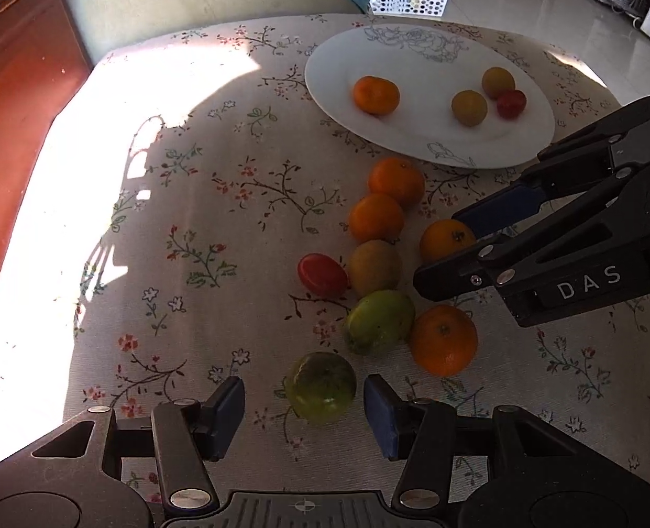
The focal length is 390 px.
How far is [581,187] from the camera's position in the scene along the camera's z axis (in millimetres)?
157

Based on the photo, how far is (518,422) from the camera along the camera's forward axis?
0.276ft

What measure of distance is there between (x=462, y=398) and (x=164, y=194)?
0.212m

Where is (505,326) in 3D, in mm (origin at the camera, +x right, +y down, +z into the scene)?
(94, 31, 186)

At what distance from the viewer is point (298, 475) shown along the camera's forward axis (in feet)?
0.493

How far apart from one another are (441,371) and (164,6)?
425 mm

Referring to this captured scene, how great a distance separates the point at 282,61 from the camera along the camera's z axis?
315 mm

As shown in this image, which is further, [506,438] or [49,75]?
[49,75]

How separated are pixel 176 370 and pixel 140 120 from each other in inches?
8.47

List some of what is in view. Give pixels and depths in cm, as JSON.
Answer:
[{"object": "red tomato", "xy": [322, 275], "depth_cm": 19.1}, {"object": "floral tablecloth", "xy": [211, 222], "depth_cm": 22.5}, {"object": "mandarin", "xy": [445, 239], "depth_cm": 18.8}, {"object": "green fruit", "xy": [320, 387], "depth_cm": 14.5}]

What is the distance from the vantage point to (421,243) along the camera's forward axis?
198 millimetres

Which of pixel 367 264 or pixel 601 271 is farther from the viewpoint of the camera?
pixel 367 264

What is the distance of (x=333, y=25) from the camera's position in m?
0.344

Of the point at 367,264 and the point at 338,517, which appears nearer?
the point at 338,517

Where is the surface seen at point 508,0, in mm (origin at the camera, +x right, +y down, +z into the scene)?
(844, -1209, 1339)

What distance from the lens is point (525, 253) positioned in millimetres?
125

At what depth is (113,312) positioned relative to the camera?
0.193m

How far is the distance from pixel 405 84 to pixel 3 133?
32.6 centimetres
